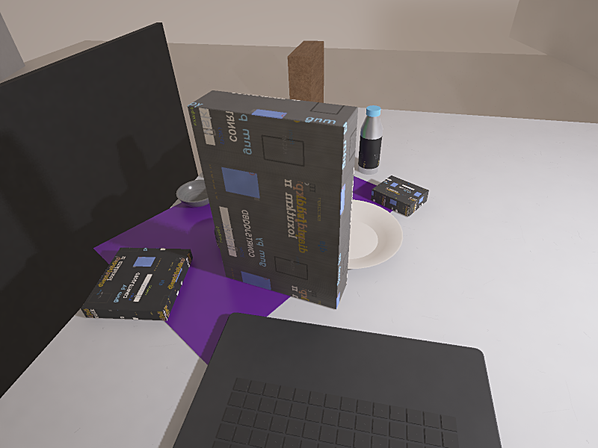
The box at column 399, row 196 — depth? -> approximately 75.1 centimeters
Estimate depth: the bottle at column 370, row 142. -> approximately 82.2 centimeters
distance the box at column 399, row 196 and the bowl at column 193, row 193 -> approximately 43.6 centimeters
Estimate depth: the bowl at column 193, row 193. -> approximately 82.3 centimeters
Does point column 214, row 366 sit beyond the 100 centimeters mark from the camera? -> no
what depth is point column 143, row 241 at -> approximately 71.3 centimeters
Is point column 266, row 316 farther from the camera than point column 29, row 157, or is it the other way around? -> point column 29, row 157
